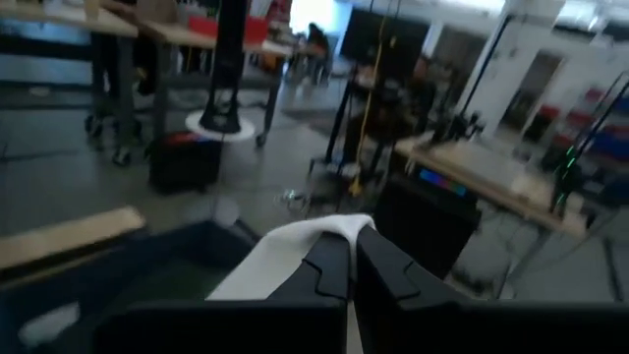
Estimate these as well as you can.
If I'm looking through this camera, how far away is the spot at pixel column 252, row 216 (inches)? 88.8 in
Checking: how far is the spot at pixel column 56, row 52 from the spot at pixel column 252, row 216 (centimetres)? 172.3 cm
